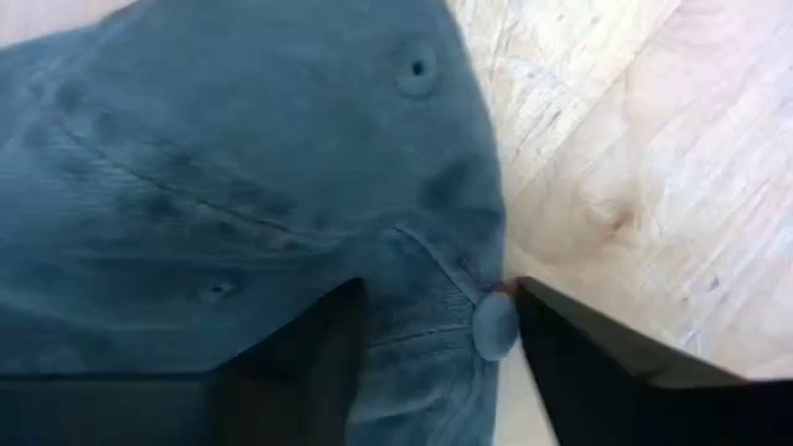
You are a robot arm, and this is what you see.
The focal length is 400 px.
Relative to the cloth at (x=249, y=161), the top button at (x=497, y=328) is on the right in the image.
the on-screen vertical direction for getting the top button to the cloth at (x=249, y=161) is up
